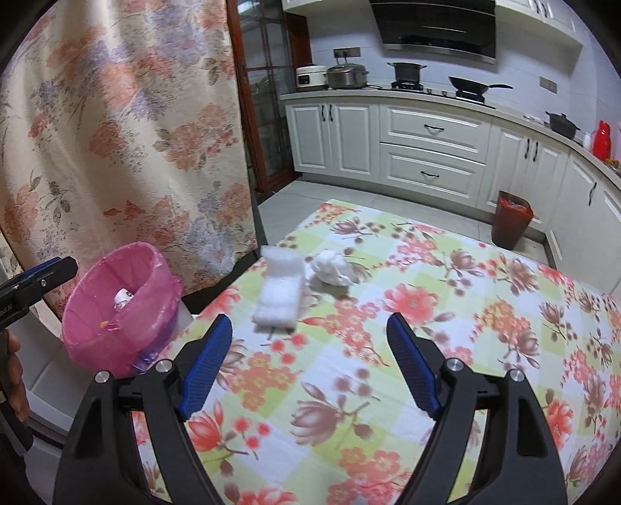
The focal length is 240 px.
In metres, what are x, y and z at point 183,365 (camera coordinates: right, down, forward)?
(-0.048, 0.042, 0.075)

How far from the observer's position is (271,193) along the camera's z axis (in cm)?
198.9

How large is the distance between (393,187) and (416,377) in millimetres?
1733

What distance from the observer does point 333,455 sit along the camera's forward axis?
0.558 feet

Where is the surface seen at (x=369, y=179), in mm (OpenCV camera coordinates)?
(452, -571, 1693)

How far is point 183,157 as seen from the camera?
1.506 ft

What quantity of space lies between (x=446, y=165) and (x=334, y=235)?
132.3 centimetres

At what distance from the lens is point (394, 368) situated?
0.23 metres

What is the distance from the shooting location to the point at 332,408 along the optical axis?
0.21m

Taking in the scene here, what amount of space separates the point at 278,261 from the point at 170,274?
19.1cm

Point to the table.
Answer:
[446,350]

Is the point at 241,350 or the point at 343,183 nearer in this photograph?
the point at 241,350

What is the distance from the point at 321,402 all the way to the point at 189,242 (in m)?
0.45

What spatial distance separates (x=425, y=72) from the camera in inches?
50.52

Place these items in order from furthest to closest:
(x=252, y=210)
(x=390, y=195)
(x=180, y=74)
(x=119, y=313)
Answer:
(x=390, y=195), (x=252, y=210), (x=180, y=74), (x=119, y=313)

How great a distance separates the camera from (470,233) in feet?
4.30

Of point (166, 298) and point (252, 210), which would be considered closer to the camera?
point (166, 298)

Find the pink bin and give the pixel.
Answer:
[117,307]

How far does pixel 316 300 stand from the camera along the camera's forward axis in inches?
12.74
